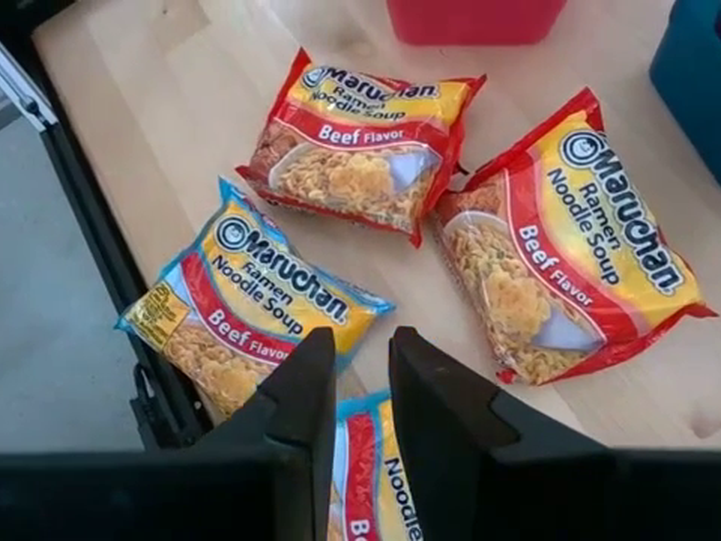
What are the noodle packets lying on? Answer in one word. Table
Say the depth of point (212, 445). Answer in a sentence. Point (212, 445) lies at roughly 5.7 centimeters from the camera.
Tell me how far it is between point (398, 173) and point (114, 281). Answer in a sentence. A string stretched from point (398, 173) to point (114, 281) would measure 21.6 centimeters.
Distance of the packet near (371, 466) from the lens? Answer in a sentence. The estimated depth of the packet near (371, 466) from the camera is 25.4 centimeters.
What's the depth of point (114, 281) in this frame? Answer in a sentence. Point (114, 281) lies at roughly 34.0 centimeters from the camera.
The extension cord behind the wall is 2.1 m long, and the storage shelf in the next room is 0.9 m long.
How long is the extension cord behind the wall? 2.1 m
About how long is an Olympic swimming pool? 50 metres
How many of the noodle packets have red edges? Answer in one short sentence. Two of the packets have red edges.
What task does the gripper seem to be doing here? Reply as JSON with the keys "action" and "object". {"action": "picking up", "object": "noodle soup packet"}
